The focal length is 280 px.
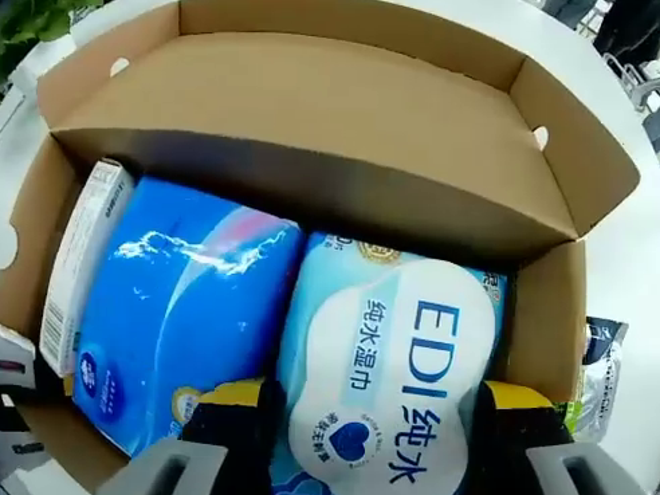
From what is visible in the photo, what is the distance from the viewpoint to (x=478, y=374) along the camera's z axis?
9.1cm

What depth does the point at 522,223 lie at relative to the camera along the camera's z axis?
8.8 cm

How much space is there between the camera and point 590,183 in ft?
0.251

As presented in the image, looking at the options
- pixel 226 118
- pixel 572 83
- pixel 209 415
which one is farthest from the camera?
pixel 572 83

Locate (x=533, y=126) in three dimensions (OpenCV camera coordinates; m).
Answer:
(0.116, -0.073, 0.122)

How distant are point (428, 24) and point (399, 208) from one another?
0.157 meters

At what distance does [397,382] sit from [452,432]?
32 mm

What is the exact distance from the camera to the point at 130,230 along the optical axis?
0.111m

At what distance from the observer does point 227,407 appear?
0.076 m

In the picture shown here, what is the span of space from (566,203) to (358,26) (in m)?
0.180

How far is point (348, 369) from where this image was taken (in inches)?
3.68

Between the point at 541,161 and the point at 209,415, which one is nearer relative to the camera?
the point at 209,415

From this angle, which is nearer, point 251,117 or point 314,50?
point 251,117

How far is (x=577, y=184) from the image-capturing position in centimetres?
8.5

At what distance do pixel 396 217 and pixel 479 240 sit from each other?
0.036m

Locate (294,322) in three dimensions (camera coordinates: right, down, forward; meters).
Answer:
(-0.014, 0.028, 0.104)

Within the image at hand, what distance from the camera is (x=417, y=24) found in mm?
148

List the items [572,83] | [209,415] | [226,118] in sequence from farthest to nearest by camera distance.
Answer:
1. [572,83]
2. [226,118]
3. [209,415]

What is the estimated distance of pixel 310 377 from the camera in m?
0.094

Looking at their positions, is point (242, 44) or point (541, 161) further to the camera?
point (242, 44)

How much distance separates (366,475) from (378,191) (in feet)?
0.348

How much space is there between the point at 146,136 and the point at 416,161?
0.111 meters

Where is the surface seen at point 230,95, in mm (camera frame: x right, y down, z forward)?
(-46, -67, 108)
